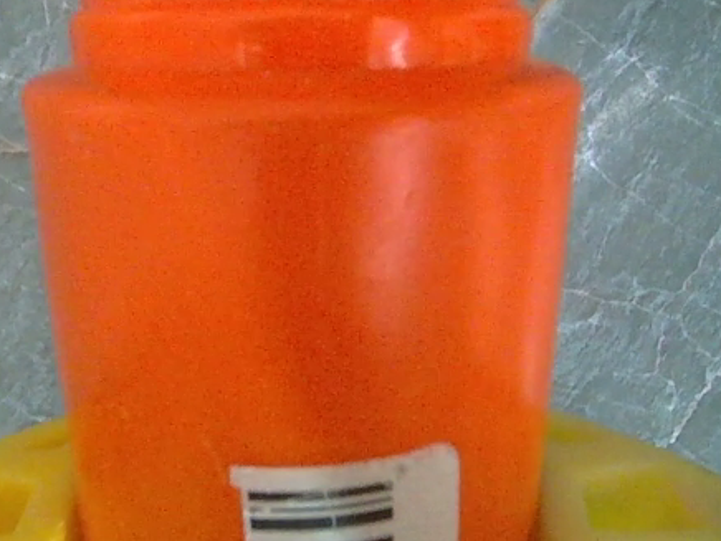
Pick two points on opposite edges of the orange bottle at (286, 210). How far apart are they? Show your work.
Actual span ~ 4.7 cm
Edge pixels: (40, 210), (568, 210)
Span in the image = 568 - 40 = 528 px
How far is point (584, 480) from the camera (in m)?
0.066
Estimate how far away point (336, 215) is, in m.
0.048
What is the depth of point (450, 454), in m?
0.055
